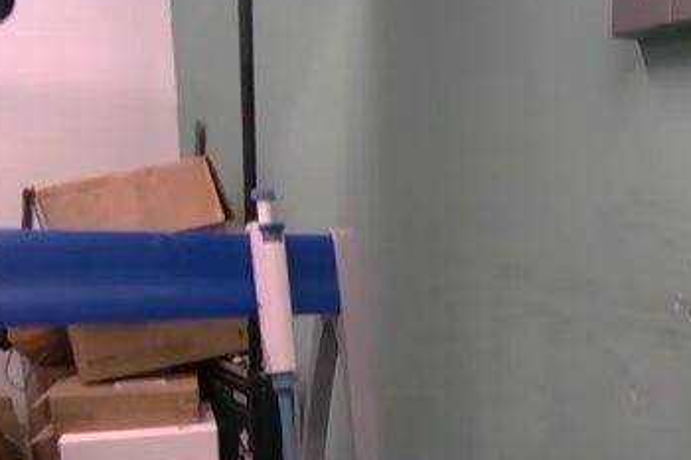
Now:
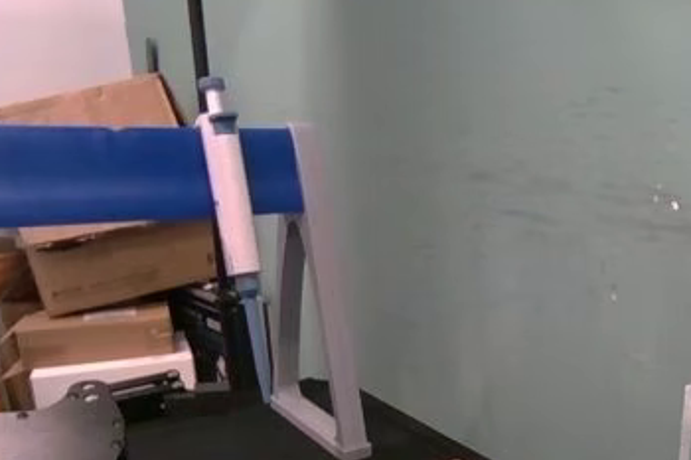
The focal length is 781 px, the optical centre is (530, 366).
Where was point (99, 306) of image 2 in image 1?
[131, 375]
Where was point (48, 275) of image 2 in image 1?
[84, 343]
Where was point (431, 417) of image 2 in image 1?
out of view
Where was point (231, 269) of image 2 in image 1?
[269, 366]
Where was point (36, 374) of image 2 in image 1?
[65, 439]
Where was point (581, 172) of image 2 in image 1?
[605, 277]
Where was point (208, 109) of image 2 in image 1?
[257, 217]
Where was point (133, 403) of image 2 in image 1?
out of view
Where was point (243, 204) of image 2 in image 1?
[285, 307]
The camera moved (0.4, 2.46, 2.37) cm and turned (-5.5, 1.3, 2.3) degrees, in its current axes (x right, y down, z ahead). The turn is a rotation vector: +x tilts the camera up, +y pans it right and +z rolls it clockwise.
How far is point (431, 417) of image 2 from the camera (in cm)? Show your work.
Match in image 1: out of view, so can't triangulate
Depth by eye ≈ 129.1 cm
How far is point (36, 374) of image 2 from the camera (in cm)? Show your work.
Match in image 1: (65, 439)
Lens distortion: small
With the camera's turn undone = (65, 439) rotated by (5.5, -1.3, -2.3) degrees = (45, 383)
Parallax in x = 45 − 36 = 9 px, too small to triangulate
Depth by eye ≈ 153.3 cm
